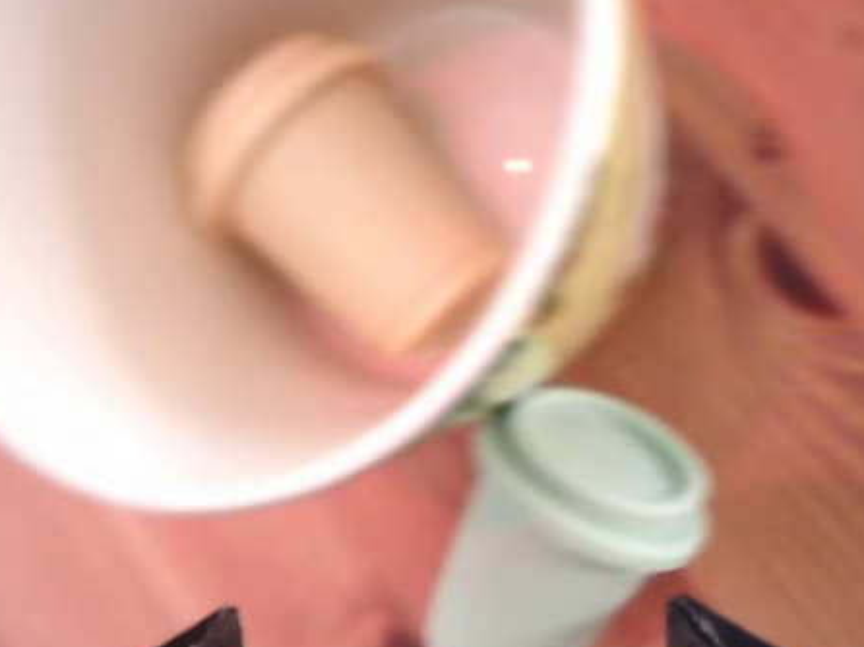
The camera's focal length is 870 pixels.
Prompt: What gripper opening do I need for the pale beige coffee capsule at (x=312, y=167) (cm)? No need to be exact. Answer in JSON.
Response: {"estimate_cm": 3}

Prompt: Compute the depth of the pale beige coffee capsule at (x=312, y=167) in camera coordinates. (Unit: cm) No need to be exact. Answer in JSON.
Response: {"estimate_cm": 13}

